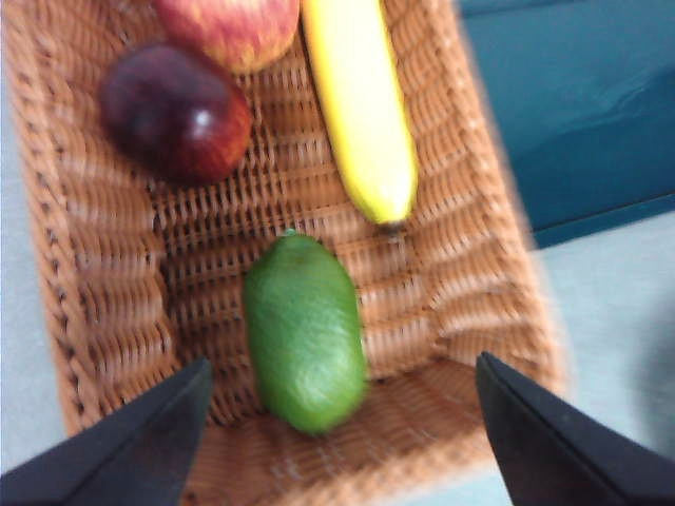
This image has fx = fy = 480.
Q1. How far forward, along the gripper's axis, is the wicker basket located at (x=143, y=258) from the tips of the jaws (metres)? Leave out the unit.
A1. 0.104

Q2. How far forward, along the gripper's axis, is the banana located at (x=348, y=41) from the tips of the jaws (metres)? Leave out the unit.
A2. 0.140

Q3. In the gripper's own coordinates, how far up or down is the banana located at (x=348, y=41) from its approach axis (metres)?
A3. 0.085 up

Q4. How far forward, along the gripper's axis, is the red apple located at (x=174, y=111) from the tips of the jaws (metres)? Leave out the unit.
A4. 0.094

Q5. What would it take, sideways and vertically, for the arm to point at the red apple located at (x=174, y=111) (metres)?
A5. 0.069 to the left, 0.057 up

